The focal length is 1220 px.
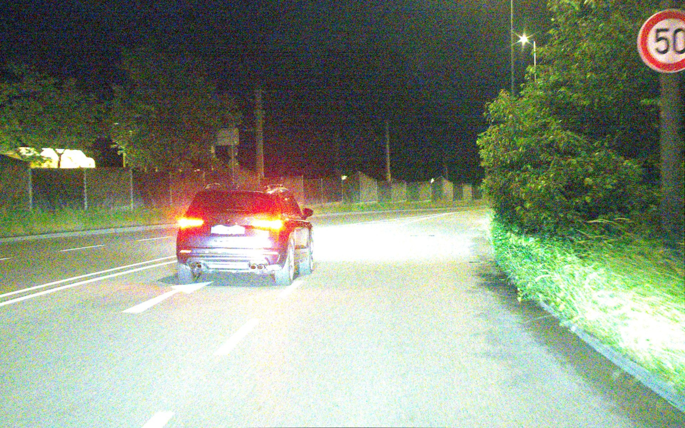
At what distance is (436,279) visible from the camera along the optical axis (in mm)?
21764

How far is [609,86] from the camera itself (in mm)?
15871

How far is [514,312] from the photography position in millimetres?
15729

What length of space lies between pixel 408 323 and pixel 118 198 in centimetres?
3330

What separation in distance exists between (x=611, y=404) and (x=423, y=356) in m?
2.78

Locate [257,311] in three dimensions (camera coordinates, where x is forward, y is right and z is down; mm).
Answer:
(15299, -1033, 1262)

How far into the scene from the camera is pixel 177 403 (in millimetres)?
8672

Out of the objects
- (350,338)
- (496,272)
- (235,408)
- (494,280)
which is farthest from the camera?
(496,272)

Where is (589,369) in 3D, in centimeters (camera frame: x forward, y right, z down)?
(1075, 220, 139)

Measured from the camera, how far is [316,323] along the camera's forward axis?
555 inches

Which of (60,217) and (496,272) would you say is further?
(60,217)

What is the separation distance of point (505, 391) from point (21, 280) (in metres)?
11.6

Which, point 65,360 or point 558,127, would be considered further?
point 558,127

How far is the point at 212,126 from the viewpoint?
170 ft

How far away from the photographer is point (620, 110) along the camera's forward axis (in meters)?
18.1

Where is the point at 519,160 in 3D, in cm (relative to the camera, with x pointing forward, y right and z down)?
(1787, 263, -72)

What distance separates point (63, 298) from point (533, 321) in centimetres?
629

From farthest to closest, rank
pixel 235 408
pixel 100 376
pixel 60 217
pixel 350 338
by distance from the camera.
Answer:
1. pixel 60 217
2. pixel 350 338
3. pixel 100 376
4. pixel 235 408

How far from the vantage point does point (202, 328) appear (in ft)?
44.0

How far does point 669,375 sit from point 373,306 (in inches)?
284

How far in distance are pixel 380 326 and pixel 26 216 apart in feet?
80.0

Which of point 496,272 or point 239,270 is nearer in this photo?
point 239,270

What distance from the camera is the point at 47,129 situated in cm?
4273
